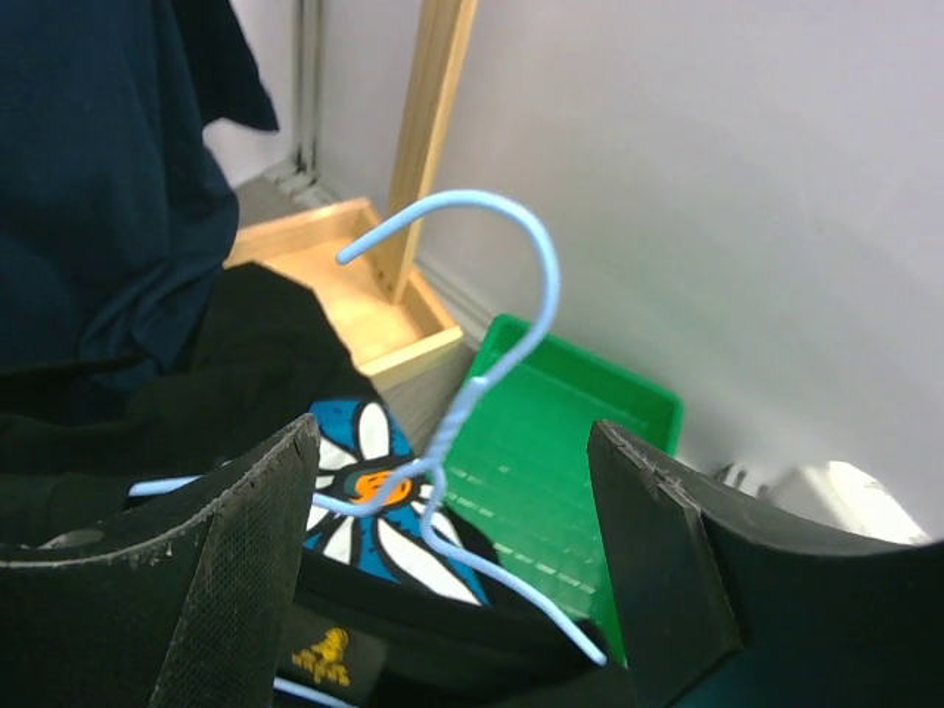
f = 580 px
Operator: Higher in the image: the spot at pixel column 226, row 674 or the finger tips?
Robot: The finger tips
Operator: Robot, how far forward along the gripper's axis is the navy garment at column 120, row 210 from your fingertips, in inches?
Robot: 11.1
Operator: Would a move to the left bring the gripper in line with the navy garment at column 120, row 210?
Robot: Yep
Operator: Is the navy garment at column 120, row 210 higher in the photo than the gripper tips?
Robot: Yep
